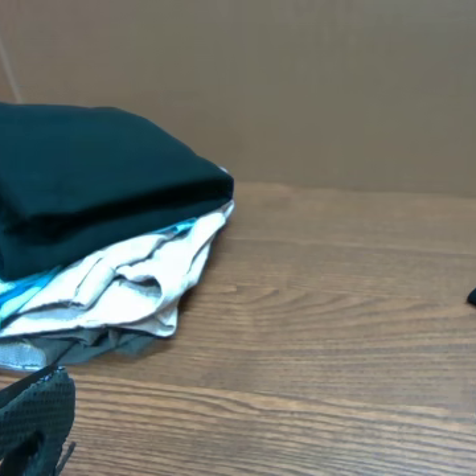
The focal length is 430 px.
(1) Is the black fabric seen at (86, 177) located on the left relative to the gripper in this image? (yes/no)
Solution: Yes
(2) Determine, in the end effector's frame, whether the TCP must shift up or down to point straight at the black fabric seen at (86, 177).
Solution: Down
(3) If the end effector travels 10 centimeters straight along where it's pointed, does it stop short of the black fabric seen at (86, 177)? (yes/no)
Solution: Yes
